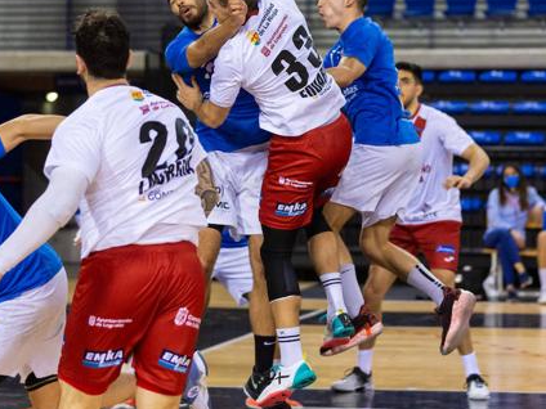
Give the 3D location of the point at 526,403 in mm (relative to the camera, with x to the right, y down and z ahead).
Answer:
(1407, 1107, 8630)

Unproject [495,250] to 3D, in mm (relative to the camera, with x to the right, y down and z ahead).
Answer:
(2466, 507, 17178)

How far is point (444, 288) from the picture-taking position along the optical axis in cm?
847

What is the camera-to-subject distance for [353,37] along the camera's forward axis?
7.97 m

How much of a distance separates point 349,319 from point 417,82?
7.56 ft

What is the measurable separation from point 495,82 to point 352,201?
1184cm

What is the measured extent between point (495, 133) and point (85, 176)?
15.1 meters

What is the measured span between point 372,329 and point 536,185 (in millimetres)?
11472

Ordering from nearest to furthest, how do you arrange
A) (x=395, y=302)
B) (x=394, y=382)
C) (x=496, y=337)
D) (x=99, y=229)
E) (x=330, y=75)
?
(x=99, y=229)
(x=330, y=75)
(x=394, y=382)
(x=496, y=337)
(x=395, y=302)

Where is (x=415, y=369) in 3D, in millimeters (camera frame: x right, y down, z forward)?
(939, 1094, 10211)

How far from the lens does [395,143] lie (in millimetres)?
8301

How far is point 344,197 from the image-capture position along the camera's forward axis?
8.22 metres

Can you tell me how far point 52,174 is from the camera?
15.8 feet

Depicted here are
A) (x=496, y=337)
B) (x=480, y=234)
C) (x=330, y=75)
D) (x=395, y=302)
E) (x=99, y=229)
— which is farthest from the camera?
(x=480, y=234)

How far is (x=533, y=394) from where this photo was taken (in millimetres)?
9010

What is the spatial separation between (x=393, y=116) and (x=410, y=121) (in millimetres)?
348

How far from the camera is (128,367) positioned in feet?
23.8

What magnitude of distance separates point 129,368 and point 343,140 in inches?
61.0

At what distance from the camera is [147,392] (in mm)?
5081

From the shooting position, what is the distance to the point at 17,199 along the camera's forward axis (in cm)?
2248

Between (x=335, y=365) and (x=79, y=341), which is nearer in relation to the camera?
(x=79, y=341)

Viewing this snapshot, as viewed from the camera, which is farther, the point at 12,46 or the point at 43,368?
the point at 12,46

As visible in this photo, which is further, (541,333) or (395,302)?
(395,302)
